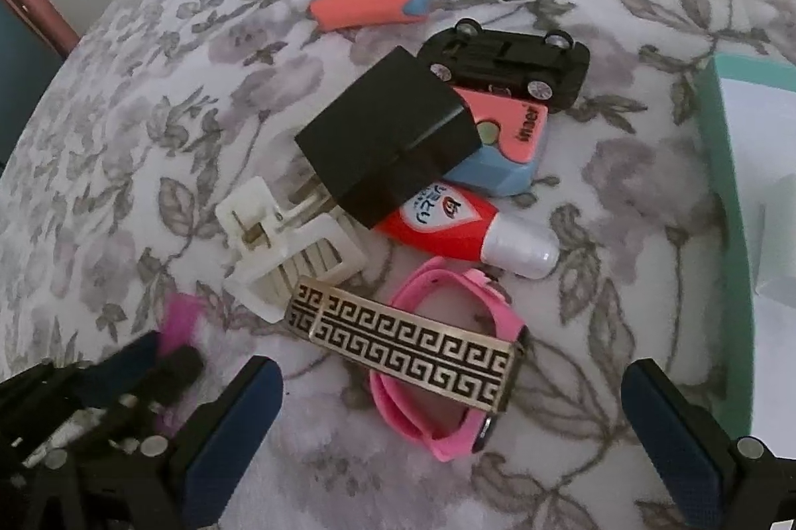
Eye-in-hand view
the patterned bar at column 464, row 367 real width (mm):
19
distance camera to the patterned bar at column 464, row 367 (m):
0.105
